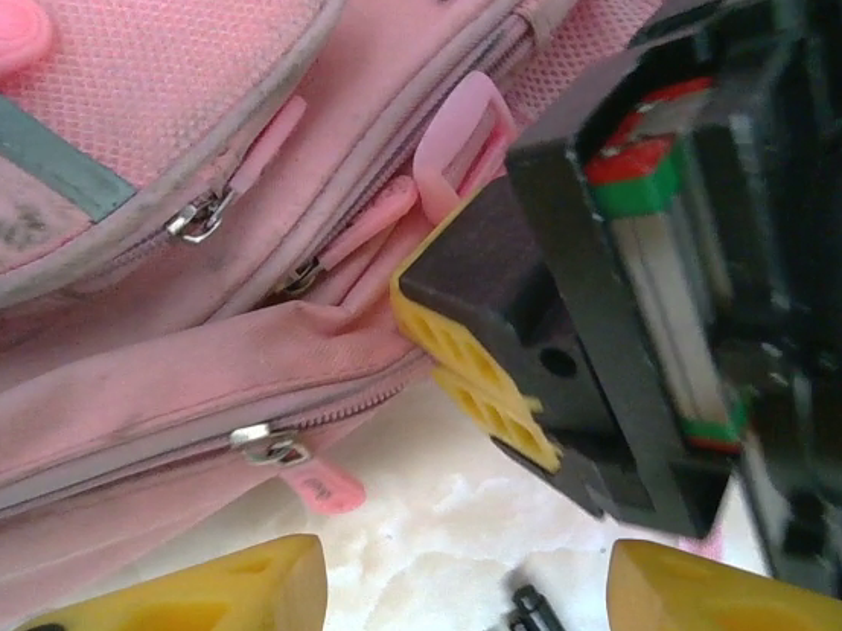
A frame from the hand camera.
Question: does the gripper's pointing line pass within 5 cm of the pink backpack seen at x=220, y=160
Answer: no

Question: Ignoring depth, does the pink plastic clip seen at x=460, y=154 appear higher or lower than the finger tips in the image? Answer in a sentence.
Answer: The pink plastic clip seen at x=460, y=154 is higher in the image.

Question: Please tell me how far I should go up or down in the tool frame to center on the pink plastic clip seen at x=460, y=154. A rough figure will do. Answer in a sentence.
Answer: The TCP, moving up or down in the tool frame to center on the pink plastic clip seen at x=460, y=154, needs to go 5 cm up.

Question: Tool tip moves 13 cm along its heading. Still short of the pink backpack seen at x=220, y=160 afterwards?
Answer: no

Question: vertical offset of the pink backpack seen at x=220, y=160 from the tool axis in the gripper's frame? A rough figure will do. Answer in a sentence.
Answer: The gripper's vertical error to the pink backpack seen at x=220, y=160, expressed in its own frame, is 5 cm up.

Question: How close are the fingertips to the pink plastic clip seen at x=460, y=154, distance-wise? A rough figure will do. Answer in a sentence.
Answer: Measured at the fingertips, my distance to the pink plastic clip seen at x=460, y=154 is 10 cm.

